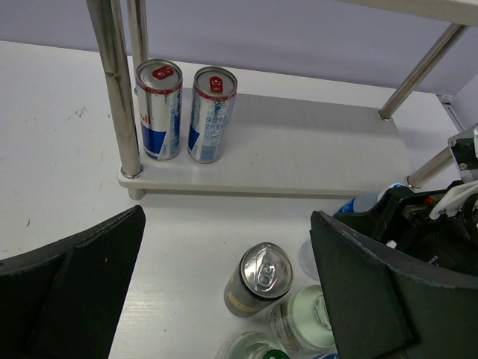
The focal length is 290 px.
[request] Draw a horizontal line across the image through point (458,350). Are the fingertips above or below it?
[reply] above
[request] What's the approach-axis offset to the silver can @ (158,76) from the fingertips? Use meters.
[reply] 0.223 m
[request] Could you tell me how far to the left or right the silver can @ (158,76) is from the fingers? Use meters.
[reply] 0.088 m to the left
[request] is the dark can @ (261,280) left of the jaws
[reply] no
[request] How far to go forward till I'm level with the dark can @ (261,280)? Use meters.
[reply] 0.027 m
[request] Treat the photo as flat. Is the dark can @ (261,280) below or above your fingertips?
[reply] below
